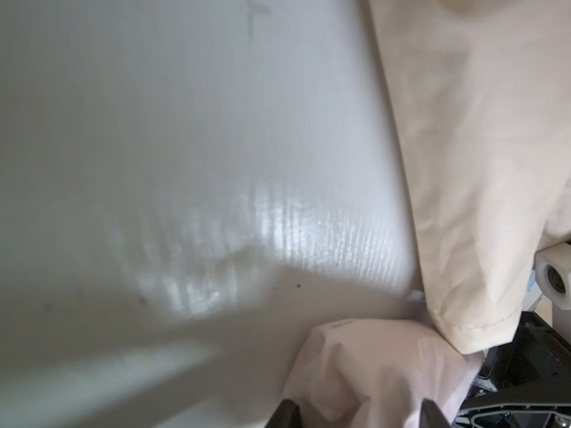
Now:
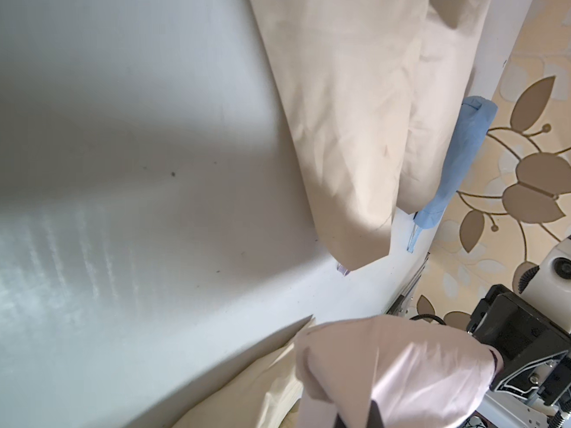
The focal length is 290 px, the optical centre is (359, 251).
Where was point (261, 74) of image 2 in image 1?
[390, 168]
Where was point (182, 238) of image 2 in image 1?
[300, 334]
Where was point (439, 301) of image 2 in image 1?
hidden
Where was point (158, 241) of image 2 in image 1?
[279, 342]
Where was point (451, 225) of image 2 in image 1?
out of view
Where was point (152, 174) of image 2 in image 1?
[279, 288]
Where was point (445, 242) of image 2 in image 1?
out of view
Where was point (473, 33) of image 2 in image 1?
out of view
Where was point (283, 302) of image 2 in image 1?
hidden
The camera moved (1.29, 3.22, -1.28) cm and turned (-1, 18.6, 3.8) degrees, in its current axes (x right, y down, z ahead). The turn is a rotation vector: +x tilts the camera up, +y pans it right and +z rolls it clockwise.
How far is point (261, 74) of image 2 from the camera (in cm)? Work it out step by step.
Match in image 1: (390, 168)
Lens distortion: small, but non-square pixels can throw off triangulation
Depth by eye ≈ 10.1 cm
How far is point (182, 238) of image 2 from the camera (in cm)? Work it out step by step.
Match in image 1: (300, 334)
Lens distortion: small
Corrected for the turn = (300, 334) rotated by (1, -18.6, -3.8) degrees = (198, 346)
Disparity in y = 346 − 238 = 108 px
Pixels from centre = 346 − 251 = 95 px
Depth = (focal length × move down − pixels from centre × move ahead) / disparity = (290 × 3.22 − 95 × (-1.28)) / 108 = (933.8 − (-121.6)) / 108 = 1055.4 / 108 = 9.8 cm
